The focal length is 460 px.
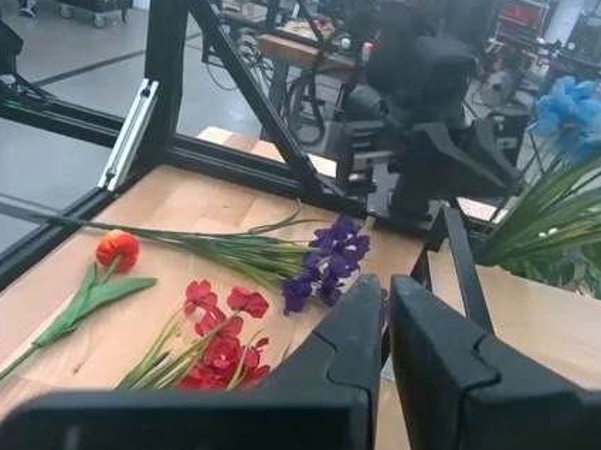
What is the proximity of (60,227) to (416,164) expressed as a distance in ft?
1.137

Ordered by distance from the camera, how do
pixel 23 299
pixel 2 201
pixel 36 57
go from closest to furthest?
pixel 23 299 < pixel 2 201 < pixel 36 57

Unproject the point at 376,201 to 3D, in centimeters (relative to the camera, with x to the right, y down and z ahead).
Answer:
(10.5, -3.2, 62.4)

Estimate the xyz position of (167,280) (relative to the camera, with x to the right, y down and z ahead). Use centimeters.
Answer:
(-12.0, 5.1, 43.4)

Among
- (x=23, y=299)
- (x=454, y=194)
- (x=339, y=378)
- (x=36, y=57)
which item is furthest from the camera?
(x=36, y=57)

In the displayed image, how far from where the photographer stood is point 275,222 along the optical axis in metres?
0.570

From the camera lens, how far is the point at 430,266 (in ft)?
0.921

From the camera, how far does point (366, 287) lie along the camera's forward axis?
0.318 ft

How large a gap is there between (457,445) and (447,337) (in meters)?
0.016

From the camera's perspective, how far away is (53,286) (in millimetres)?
400

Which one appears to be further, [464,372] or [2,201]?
[2,201]

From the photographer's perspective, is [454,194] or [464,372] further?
[454,194]

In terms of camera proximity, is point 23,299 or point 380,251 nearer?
point 23,299

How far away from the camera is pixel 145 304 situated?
40.2cm

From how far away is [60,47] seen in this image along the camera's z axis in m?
3.554

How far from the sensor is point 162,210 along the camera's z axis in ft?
1.767

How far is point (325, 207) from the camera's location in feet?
2.052

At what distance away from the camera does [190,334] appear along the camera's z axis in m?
0.384

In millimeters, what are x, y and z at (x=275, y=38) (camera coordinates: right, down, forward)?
(-90, -710, 1758)

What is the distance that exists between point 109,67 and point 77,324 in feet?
11.617

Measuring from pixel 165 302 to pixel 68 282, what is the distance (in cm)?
8.1

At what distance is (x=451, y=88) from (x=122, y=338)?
0.325 meters
